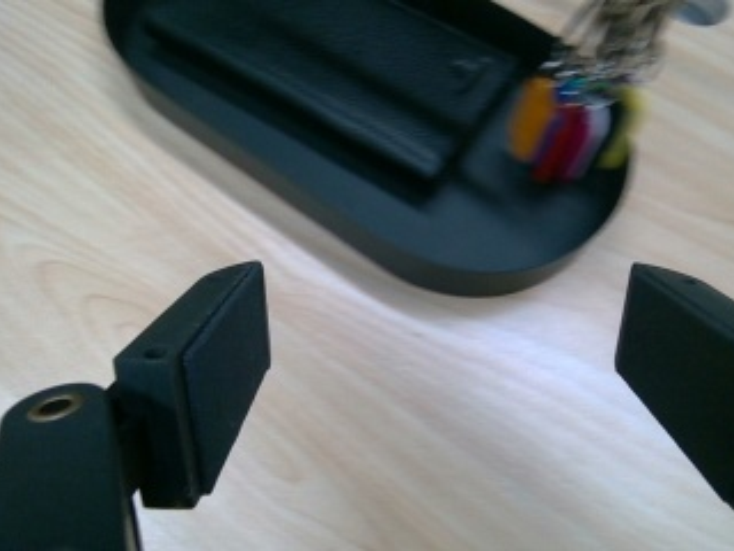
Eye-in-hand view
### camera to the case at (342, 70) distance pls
26.2 cm

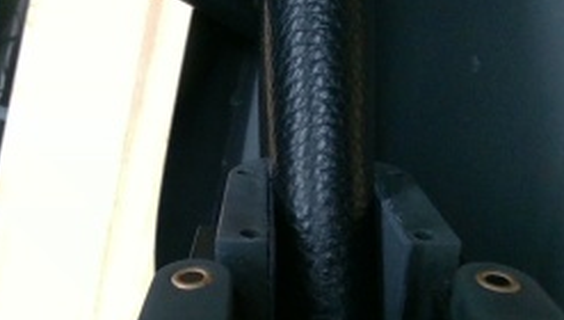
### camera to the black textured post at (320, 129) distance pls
9.3 cm

